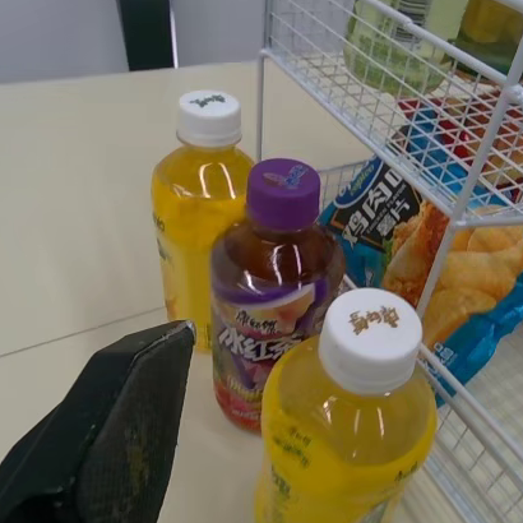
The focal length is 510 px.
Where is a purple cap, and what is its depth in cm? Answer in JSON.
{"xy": [285, 185], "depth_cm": 19.7}
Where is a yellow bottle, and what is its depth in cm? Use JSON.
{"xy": [350, 405], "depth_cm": 15.8}
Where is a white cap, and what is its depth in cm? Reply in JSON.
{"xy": [371, 328], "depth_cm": 15.3}
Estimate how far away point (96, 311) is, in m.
0.34
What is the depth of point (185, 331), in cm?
9.6
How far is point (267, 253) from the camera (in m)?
0.21
